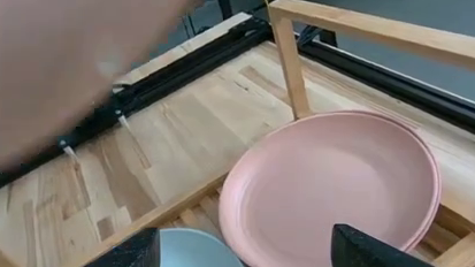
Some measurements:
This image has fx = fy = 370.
In the left-right direction, the pink plate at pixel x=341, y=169 is displaced from the claw by 11.5 cm right.
The forward distance from the fingertips along the gripper's axis to the pink plate is 24.8 cm.
